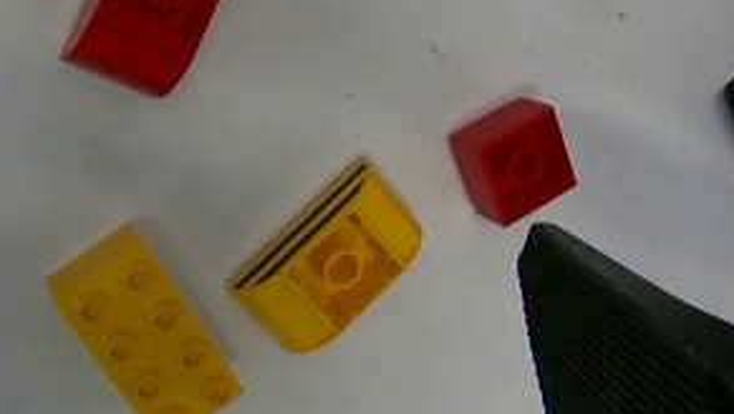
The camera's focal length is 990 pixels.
If you reflected this image in a mirror held along its side edge, would the reflection show the bumpy yellow brick at (119,301) to the left or right of the yellow studded lego at (349,246)?
=> right
If the yellow studded lego at (349,246) tows the bumpy yellow brick at (119,301) behind it, which way is the pair heading in the image, right or left?
=> right
